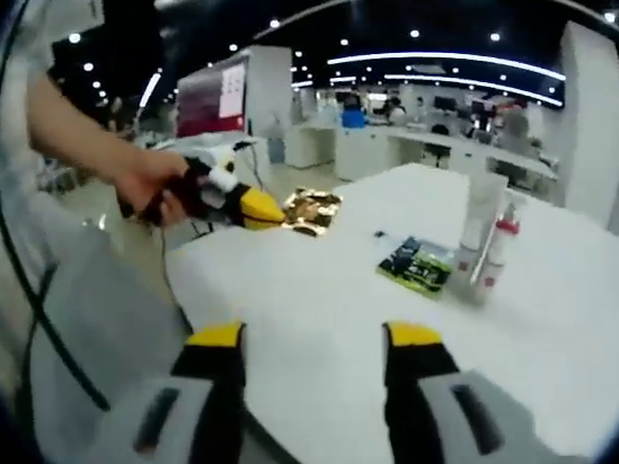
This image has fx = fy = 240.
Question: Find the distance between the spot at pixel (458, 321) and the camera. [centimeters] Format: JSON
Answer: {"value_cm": 26.0}

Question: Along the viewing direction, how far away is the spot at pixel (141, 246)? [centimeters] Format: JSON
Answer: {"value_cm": 165.7}

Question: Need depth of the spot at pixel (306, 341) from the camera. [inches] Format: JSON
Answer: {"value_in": 10.3}

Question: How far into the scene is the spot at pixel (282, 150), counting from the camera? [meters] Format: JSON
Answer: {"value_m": 4.278}

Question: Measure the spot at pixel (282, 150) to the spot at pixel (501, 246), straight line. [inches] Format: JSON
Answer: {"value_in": 173.5}

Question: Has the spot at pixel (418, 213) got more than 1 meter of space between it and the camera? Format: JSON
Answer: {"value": false}

